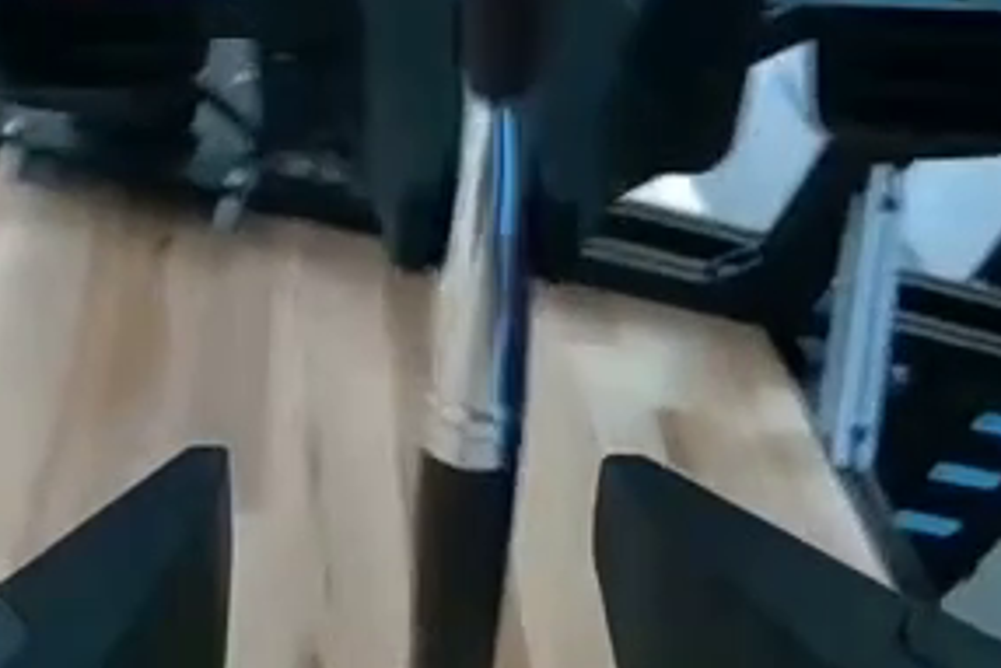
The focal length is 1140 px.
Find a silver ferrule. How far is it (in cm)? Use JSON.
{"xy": [484, 264], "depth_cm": 12.3}
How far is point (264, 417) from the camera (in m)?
0.47
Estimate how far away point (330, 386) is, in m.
0.49
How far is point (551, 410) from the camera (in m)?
0.52
